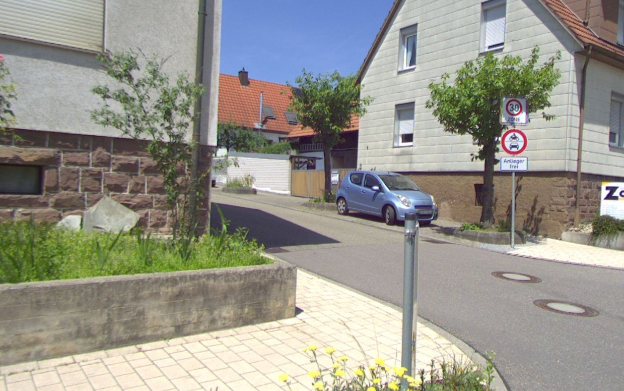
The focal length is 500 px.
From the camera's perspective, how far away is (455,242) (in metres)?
11.5

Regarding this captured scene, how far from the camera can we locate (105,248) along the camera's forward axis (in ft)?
15.8

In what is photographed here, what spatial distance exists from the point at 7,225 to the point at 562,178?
41.8ft

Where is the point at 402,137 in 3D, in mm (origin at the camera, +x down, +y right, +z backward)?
(-2354, 3877, -21243)

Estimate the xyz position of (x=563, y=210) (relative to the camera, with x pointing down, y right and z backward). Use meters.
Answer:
(0.39, 6.72, -13.19)

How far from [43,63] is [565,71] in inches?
485

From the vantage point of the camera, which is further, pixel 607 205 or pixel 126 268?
pixel 607 205

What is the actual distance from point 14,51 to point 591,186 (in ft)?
44.8

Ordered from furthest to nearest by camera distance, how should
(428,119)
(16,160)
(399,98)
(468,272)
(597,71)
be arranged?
(399,98), (428,119), (597,71), (468,272), (16,160)

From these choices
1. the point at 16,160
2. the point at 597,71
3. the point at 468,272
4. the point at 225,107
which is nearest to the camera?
the point at 16,160

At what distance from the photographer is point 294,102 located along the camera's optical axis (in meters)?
17.0

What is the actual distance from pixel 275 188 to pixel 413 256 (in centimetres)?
1725

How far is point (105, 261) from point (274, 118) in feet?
134

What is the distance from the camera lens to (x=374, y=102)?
768 inches

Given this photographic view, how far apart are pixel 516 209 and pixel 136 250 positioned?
40.1 feet

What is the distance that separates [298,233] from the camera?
434 inches

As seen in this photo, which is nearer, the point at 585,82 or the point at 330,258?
the point at 330,258

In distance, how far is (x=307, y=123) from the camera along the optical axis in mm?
18179

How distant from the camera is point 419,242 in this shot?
10722 mm

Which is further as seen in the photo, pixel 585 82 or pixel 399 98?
pixel 399 98

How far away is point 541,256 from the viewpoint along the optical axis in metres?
10.3

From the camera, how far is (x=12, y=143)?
6079 millimetres

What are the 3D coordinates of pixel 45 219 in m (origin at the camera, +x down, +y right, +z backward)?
(0.23, -2.73, -5.19)
